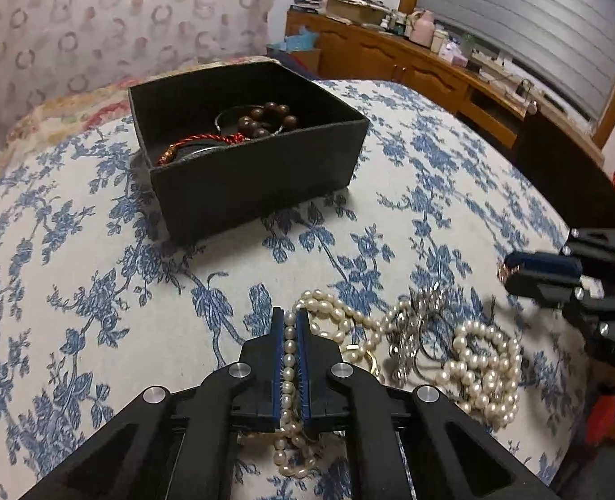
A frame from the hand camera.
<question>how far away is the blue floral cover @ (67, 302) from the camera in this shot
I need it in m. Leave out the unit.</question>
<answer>0.109</answer>
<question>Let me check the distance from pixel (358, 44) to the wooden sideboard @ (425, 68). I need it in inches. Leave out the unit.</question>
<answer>18.8</answer>
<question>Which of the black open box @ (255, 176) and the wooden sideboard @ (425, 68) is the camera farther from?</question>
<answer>wooden sideboard</answer>
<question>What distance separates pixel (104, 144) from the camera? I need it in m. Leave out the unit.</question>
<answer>0.192</answer>
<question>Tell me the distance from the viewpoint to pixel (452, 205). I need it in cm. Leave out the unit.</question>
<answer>21.1</answer>
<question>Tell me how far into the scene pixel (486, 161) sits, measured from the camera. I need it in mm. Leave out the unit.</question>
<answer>285</answer>
